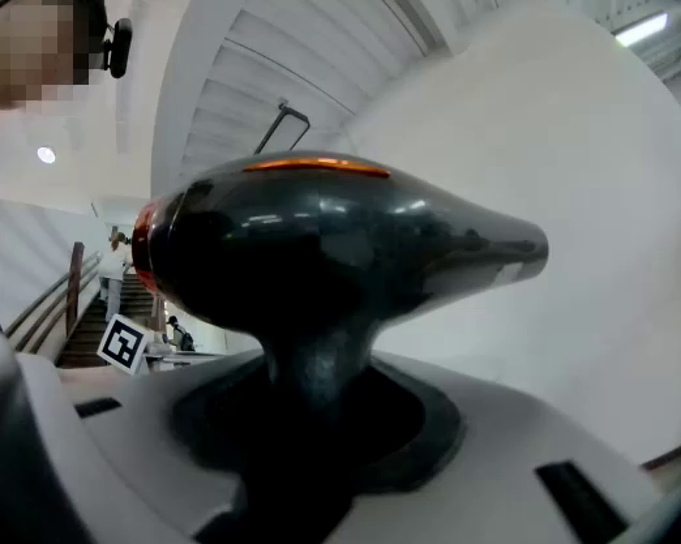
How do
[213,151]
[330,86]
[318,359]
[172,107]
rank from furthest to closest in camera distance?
[213,151] > [330,86] > [172,107] > [318,359]

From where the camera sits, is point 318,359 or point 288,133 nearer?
point 318,359

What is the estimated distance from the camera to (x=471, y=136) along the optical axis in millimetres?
828

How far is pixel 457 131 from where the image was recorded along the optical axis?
34.35 inches

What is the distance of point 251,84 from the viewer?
0.875 m

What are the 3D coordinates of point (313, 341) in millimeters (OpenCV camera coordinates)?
(-9, 24, 68)

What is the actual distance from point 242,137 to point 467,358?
6.976 feet

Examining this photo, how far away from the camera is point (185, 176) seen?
1392mm

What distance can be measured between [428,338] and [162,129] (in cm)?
219.3

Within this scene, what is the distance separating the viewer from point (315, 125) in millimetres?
1364

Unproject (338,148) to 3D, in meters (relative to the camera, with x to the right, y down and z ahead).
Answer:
(0.001, -1.051, 1.487)

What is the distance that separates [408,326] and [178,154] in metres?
2.100

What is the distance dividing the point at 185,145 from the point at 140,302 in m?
1.649

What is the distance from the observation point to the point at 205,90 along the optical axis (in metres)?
0.785

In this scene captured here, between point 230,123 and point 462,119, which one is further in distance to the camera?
point 230,123

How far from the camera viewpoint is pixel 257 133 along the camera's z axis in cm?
127.7

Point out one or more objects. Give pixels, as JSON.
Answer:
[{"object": "hair dryer", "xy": [332, 255]}]

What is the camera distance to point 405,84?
1.029 meters
